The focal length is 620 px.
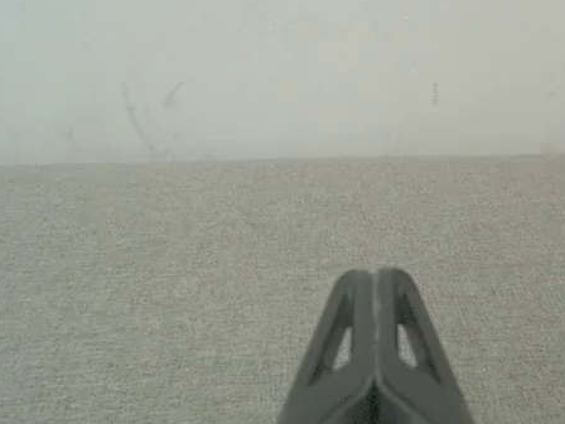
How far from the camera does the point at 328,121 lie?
0.563 meters

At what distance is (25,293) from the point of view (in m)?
0.302

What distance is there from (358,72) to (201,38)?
132mm

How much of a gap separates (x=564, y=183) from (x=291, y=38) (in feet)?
0.863

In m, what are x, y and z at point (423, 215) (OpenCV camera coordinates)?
(0.077, 0.002, 0.334)

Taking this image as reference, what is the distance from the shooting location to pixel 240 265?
0.305m

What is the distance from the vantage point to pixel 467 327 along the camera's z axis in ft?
0.820

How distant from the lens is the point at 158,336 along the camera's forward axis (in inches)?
10.46

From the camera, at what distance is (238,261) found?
1.007ft

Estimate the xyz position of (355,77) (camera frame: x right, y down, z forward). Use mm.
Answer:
(63, -116, 539)

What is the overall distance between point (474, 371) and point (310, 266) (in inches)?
3.89

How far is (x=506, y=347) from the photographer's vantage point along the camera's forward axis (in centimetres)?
23.8

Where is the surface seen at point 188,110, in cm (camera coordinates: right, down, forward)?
(-7.9, -8.8, 56.9)

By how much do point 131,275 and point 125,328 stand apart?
0.127 ft

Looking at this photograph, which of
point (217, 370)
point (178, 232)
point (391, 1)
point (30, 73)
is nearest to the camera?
point (217, 370)

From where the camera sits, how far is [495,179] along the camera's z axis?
0.381 metres

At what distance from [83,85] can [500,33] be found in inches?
13.98

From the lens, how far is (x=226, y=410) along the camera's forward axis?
227 mm

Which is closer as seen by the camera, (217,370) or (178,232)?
(217,370)

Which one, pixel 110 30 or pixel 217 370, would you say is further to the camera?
pixel 110 30

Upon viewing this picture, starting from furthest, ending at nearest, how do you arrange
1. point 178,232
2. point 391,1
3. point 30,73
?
point 30,73 → point 391,1 → point 178,232

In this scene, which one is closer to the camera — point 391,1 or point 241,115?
point 391,1

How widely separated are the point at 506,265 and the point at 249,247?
0.128 metres
